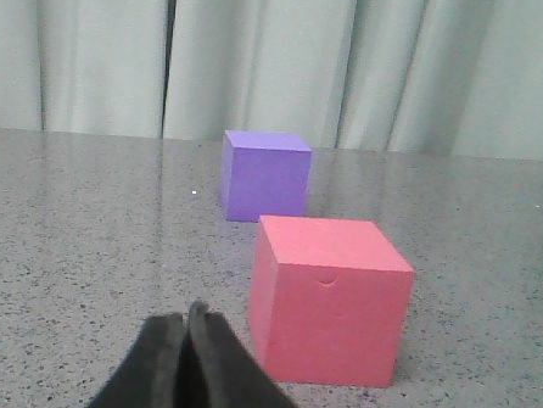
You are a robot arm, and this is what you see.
Sweeping left in the camera image, does the gripper travel away from or toward the purple cube at (264,166)?
Away from.
First claim: the pink-red cube at (332,281) is nearer the camera than the purple cube at (264,166). Second claim: the purple cube at (264,166) is nearer the camera than the pink-red cube at (332,281). Which is false, the first claim or the second claim?
The second claim.
